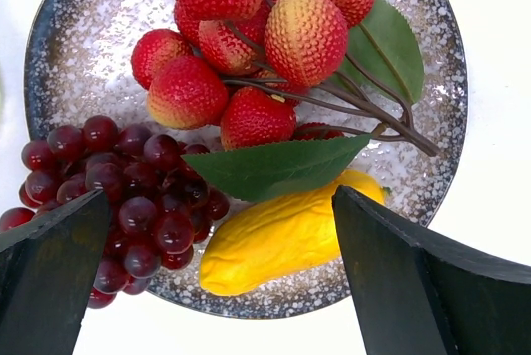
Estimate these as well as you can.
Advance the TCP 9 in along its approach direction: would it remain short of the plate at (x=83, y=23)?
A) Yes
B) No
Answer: B) No
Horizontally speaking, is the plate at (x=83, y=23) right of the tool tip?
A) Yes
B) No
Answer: B) No
